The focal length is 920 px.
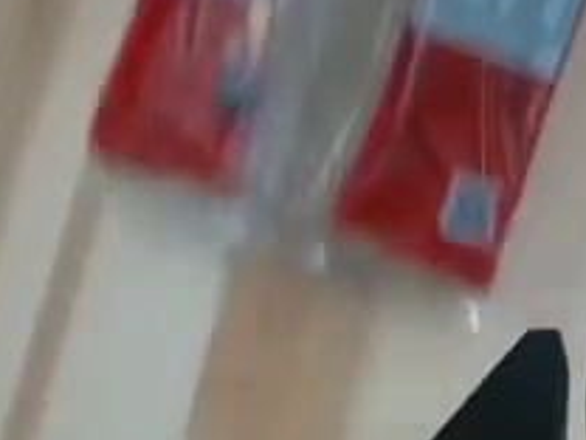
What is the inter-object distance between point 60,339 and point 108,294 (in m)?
0.015

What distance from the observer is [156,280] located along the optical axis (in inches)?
9.38

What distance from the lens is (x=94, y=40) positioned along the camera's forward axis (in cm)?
26.5

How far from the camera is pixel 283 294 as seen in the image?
0.232 m

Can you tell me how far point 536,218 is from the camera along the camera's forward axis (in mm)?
228

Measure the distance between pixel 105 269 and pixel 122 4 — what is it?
0.077 meters

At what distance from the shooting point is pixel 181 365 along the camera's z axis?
23.0cm

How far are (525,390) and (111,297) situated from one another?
0.168 metres

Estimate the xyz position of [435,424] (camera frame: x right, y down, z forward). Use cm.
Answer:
(3.4, 4.9, 21.5)

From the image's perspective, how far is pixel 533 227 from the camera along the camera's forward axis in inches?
8.95

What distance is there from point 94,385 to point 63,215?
45 millimetres

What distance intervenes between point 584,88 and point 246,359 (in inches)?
4.47

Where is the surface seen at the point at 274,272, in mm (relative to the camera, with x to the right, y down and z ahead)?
(-3, 13, 234)

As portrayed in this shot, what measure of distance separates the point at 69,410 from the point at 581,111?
5.86 inches

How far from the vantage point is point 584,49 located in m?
0.242

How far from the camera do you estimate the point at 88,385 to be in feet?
0.762

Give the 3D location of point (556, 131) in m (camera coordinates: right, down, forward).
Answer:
(0.070, -0.024, 0.235)

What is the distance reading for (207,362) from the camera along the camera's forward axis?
0.230m
